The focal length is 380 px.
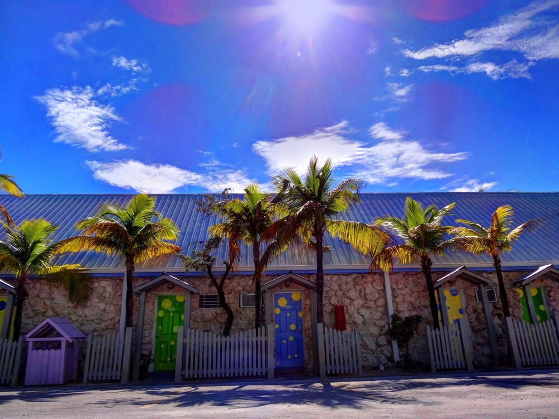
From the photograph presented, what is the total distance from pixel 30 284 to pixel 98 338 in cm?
358

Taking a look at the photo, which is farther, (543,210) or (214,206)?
(543,210)

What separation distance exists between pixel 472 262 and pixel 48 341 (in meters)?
14.0

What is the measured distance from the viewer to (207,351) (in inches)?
412

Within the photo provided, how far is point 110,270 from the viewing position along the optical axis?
1212cm

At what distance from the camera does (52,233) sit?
46.4 ft

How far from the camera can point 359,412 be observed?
592 centimetres

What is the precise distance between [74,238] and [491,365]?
528 inches

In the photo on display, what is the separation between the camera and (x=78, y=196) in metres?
17.7

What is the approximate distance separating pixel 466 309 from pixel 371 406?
27.0 feet

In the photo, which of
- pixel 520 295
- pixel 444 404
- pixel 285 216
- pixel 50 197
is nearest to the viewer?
pixel 444 404

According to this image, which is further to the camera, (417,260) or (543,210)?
(543,210)

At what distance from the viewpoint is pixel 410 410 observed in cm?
596

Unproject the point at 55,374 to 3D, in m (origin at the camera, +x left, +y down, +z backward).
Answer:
(5.98, 4.40, -10.12)

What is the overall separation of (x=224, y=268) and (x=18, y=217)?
31.0 ft

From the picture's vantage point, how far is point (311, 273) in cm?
1255

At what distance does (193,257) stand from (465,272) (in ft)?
28.8

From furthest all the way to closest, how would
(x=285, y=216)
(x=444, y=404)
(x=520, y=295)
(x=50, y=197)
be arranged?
(x=50, y=197) > (x=520, y=295) > (x=285, y=216) > (x=444, y=404)

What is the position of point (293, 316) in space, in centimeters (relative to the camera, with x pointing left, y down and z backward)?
(-44, 347, -1231)

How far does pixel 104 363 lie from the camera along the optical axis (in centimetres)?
1029

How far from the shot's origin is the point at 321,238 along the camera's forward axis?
36.6 feet

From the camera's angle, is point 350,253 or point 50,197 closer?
point 350,253

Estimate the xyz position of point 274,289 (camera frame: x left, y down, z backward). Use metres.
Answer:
(0.17, 2.58, -12.28)
